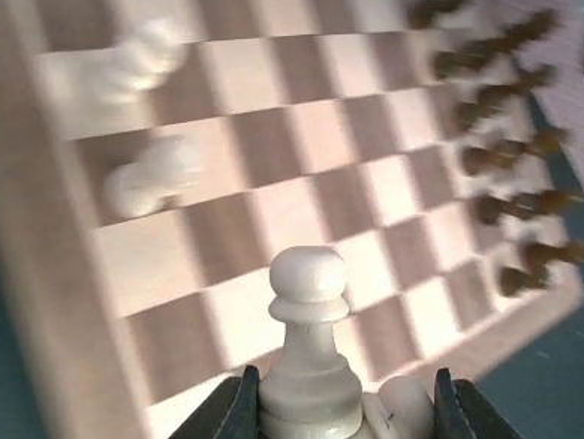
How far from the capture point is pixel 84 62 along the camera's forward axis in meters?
0.207

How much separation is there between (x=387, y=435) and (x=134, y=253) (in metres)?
0.136

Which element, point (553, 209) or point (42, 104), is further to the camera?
point (553, 209)

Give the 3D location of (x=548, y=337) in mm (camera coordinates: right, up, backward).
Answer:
(159, -74, -353)

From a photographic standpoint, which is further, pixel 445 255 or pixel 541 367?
pixel 541 367

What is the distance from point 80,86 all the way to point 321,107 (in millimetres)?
100

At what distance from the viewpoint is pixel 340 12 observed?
27.5cm

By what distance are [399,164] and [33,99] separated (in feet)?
0.515

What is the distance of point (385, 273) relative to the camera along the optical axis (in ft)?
0.854

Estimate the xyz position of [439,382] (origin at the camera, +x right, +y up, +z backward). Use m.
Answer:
(0.023, -0.025, -0.089)

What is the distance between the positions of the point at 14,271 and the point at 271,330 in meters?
0.090

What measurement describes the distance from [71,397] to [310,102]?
5.78 inches

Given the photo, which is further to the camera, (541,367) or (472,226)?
(541,367)

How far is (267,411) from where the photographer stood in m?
0.085

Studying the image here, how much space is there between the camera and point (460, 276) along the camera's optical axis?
286mm

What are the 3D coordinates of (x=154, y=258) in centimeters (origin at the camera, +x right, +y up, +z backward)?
(-4.7, -1.3, -20.8)

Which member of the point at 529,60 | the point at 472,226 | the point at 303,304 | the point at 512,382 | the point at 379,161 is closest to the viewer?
the point at 303,304

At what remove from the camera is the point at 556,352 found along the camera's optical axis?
354mm

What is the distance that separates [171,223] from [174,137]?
5.0 centimetres

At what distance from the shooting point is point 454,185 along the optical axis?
0.295m

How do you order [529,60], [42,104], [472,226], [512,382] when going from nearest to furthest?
[42,104]
[472,226]
[512,382]
[529,60]

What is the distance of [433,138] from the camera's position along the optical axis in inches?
11.54

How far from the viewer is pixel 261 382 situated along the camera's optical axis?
89 millimetres
